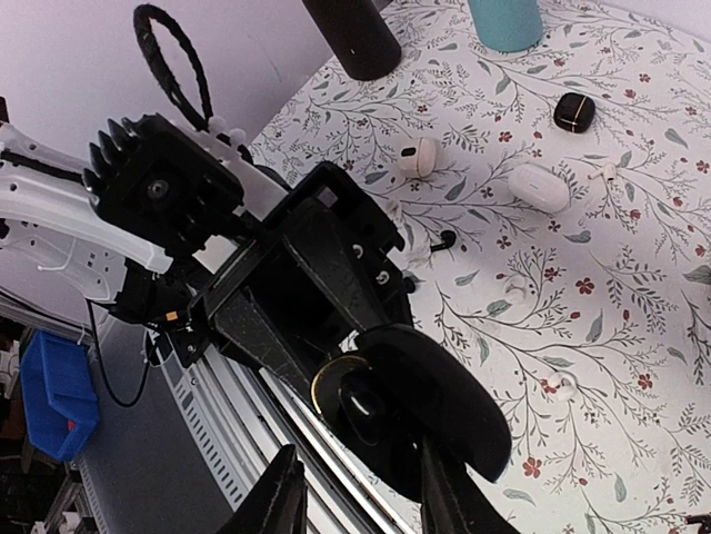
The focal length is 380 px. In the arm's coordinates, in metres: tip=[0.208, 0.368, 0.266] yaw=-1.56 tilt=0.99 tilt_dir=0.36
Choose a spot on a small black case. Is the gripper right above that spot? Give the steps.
Small black case: pixel (573, 116)
Going straight down, the gripper lands at: (367, 458)
Offset right in the image ≈ 0.149 m
Offset up in the image ≈ 0.299 m
Image right, in the arm's axes = (cos(yaw), sin(yaw)) = (cos(-1.56), sin(-1.56)) = (0.011, -1.000)
Image up, in the arm's axes = (-sin(yaw), cos(yaw)) = (1.000, 0.011)
Move = offset right × image right + offset up × image up = 0.149 × (0.011, -1.000) + 0.299 × (1.000, 0.011) = (0.301, -0.146) m
Goal = tip + move = (0.208, 0.368) + (0.301, -0.146) = (0.509, 0.222) m
Length of the move = √(0.301² + (-0.146)²) = 0.335 m
Lined up (within 0.02 m)? 0.335 ≥ 0.02, so no
